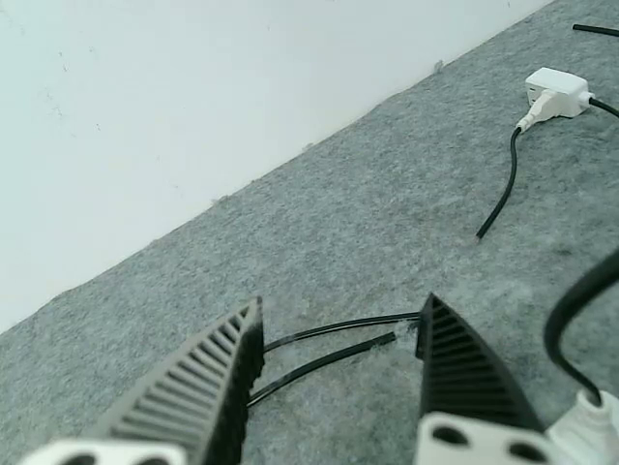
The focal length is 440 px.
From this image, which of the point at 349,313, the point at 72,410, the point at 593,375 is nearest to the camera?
the point at 593,375

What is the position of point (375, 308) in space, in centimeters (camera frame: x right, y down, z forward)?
(4.4, 4.9, 28.3)

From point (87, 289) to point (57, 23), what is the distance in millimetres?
243

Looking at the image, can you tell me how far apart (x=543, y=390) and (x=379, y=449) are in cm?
8.2

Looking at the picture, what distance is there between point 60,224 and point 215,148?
0.167 meters

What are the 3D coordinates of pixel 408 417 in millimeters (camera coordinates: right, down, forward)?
(51, 92, 220)

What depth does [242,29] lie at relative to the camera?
0.428 meters

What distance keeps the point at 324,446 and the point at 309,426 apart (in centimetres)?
1.5

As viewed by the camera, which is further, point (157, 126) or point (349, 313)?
point (157, 126)

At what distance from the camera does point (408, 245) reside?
318mm

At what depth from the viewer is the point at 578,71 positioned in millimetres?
418

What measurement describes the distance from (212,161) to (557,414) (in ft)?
1.238

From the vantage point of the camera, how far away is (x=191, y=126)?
17.41 inches

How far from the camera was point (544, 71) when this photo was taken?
1.246 feet

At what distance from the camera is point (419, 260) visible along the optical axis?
0.302 meters

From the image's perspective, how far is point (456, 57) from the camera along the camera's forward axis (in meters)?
0.549

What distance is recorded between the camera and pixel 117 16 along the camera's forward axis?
38.1cm

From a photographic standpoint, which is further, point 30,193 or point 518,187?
point 30,193

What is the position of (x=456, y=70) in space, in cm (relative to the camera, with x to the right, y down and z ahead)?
(17.8, -19.5, 52.5)

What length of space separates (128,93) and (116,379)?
25.3 cm

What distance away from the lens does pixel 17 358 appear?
15.38 inches

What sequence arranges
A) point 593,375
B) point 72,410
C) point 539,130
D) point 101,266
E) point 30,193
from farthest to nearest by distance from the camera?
1. point 101,266
2. point 30,193
3. point 539,130
4. point 72,410
5. point 593,375

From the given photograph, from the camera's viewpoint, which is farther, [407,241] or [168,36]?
[168,36]
